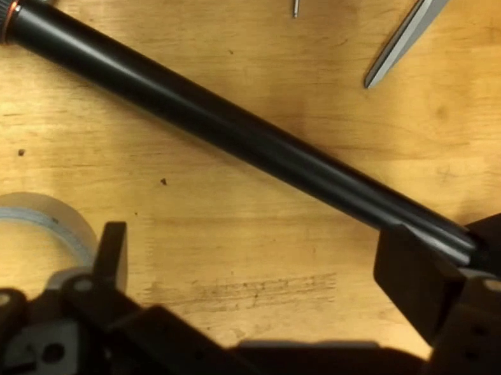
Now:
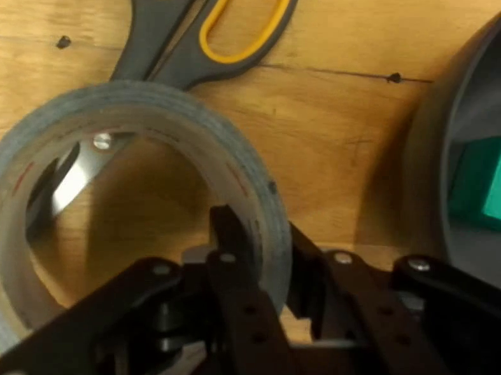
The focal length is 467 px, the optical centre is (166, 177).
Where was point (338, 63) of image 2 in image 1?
out of view
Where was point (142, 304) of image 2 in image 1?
on the gripper
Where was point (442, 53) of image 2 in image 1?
out of view
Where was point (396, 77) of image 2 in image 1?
out of view
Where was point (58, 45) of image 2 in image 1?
out of view
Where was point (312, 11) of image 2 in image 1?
out of view
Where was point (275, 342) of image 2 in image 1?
on the gripper
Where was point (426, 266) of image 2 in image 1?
on the gripper
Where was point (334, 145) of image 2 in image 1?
out of view
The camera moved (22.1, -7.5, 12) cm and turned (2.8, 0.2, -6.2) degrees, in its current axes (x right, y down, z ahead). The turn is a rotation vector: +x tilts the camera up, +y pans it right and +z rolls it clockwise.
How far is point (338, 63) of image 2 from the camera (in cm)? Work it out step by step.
Match in image 1: out of view, so can't triangulate
Estimated depth ≈ 20.5 cm
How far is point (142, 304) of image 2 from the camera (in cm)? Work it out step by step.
Match in image 1: it moves with the camera, so can't triangulate
Estimated depth ≈ 11.2 cm
